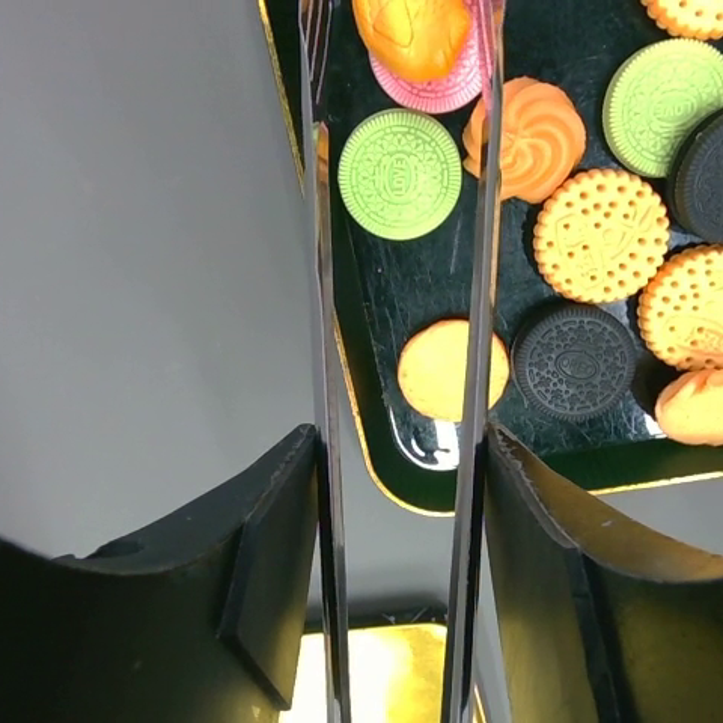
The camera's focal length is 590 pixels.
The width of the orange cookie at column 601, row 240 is 5 cm.
